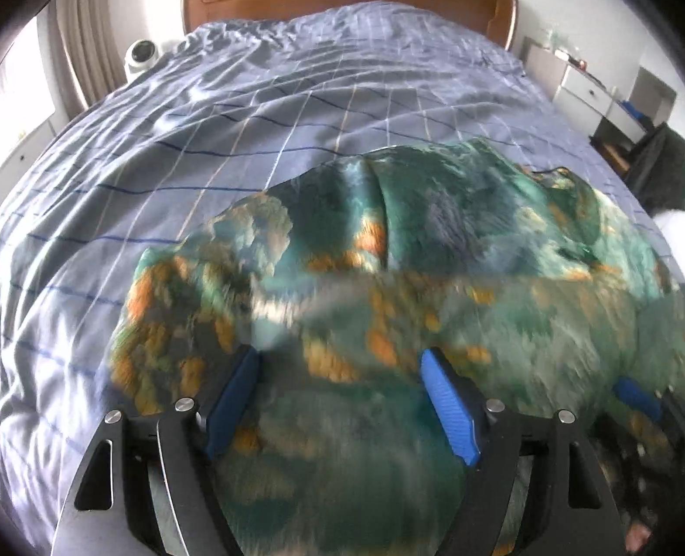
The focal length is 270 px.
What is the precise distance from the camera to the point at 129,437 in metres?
0.05

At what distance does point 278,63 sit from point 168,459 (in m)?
0.62

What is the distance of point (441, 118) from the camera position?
0.27 meters

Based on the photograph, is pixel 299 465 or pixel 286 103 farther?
pixel 286 103

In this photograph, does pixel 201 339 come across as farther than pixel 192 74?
No

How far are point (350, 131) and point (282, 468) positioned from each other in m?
0.26

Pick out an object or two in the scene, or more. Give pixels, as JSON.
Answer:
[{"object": "garment", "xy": [405, 297]}]

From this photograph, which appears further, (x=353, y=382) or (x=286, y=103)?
(x=286, y=103)

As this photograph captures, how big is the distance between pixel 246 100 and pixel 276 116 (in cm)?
5.6

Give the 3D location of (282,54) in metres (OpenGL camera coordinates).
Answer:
(-0.153, 0.590, -0.518)

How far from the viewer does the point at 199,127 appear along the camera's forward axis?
0.648ft

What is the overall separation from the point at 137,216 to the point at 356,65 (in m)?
0.49

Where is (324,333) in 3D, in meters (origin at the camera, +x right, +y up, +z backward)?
(-0.007, -0.021, -0.100)

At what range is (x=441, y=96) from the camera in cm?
32.1

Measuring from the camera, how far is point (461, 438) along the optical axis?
6.1cm

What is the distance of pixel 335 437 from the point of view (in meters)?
0.08

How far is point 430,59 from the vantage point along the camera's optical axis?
627 mm

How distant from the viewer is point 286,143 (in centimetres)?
22.4
